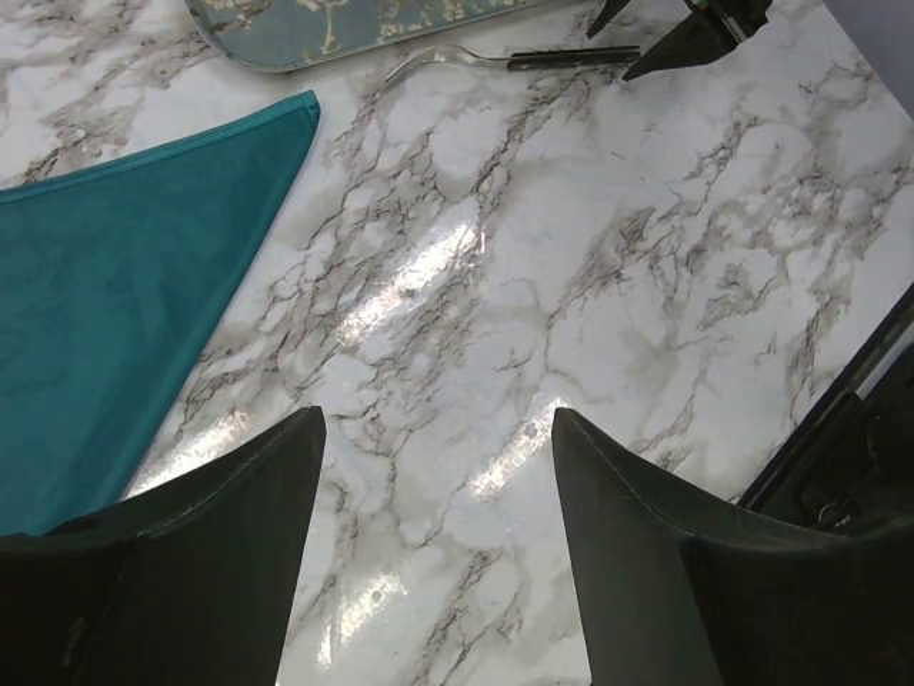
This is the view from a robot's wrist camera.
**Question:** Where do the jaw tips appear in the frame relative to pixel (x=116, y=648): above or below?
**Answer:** Above.

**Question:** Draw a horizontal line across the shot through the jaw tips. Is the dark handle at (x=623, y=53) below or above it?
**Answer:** Above.

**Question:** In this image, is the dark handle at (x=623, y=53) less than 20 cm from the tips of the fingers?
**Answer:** No.

